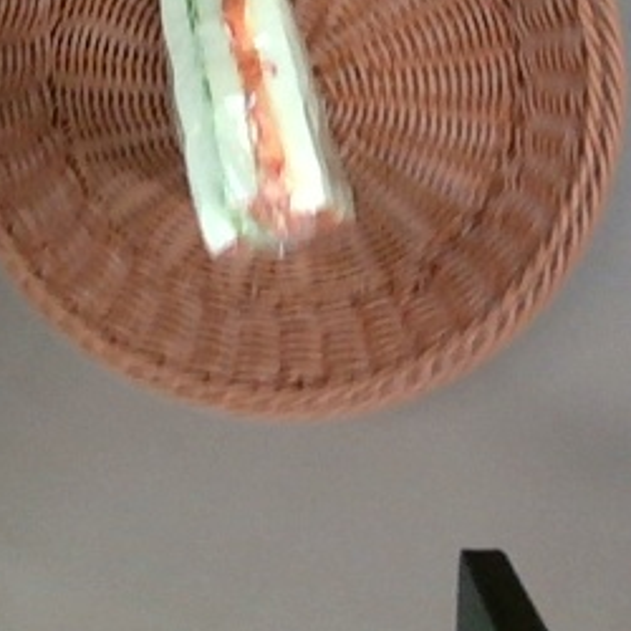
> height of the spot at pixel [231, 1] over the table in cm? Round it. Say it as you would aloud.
Seven centimetres.
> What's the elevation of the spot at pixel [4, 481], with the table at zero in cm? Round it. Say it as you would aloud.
Zero centimetres.
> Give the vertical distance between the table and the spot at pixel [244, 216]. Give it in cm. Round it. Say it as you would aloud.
Thirteen centimetres.
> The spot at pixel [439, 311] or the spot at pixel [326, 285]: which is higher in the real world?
The spot at pixel [439, 311].
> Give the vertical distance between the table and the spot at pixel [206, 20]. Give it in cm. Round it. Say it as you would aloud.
Seven centimetres.
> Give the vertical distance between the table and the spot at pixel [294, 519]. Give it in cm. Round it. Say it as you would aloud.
Zero centimetres.
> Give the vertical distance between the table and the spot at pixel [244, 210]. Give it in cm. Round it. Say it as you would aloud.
Thirteen centimetres.
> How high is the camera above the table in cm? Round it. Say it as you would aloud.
Forty-seven centimetres.
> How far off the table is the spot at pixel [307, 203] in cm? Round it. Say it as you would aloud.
Thirteen centimetres.
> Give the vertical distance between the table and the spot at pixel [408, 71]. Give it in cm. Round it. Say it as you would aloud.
Two centimetres.
